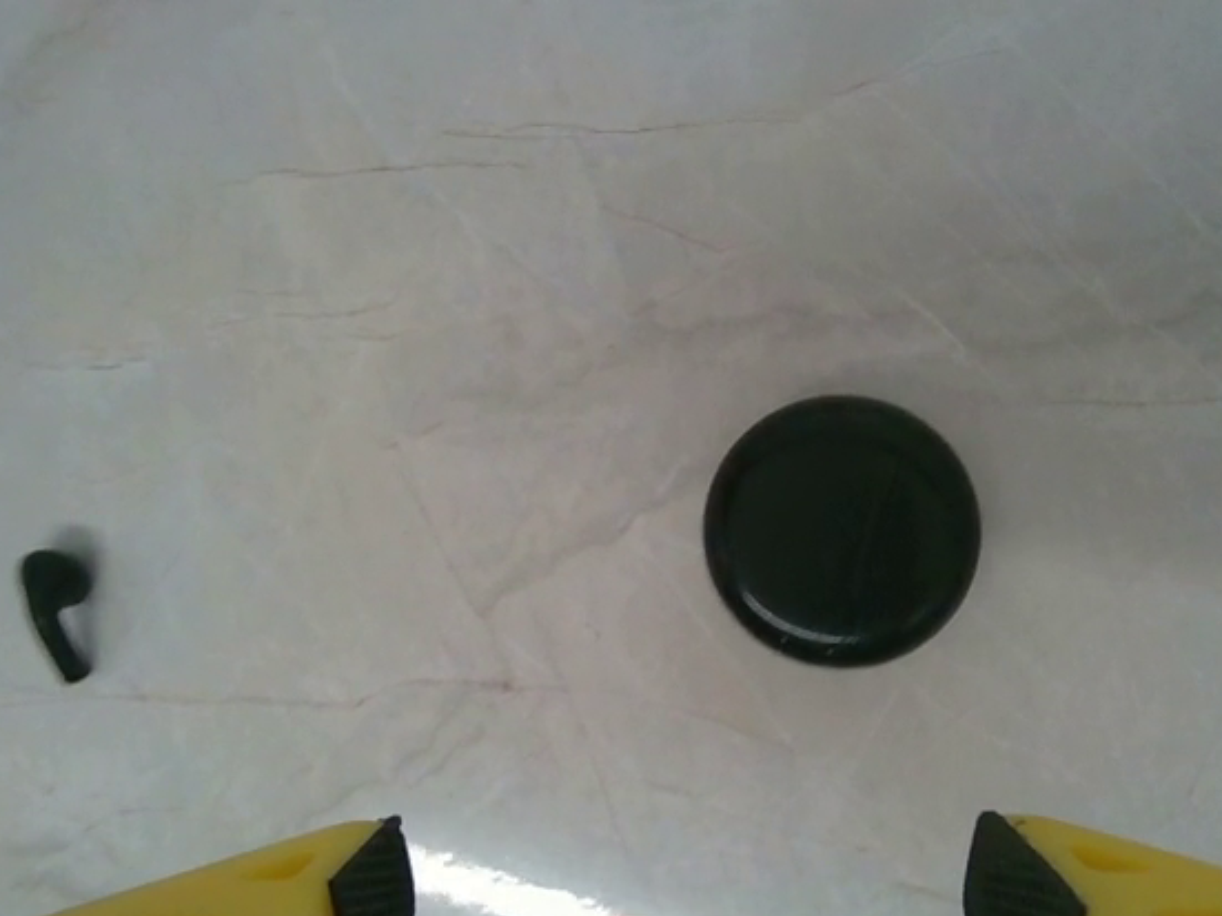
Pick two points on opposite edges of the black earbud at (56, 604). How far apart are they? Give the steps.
True size ≈ 2.8 cm
Edges: (56, 551), (56, 666)
Size in pixels = 666 - 551 = 115 px
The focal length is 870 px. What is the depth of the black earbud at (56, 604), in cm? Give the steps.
Depth = focal length × true size / size in pixels = 870 × 2.8 / 115 = 21.2 cm
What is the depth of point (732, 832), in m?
0.178
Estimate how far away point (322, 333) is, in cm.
19.5
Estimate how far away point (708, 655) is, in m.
0.178
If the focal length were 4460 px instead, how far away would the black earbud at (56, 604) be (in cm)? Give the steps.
Depth = focal length × true size / size in pixels = 4460 × 2.8 / 115 = 108.6 cm
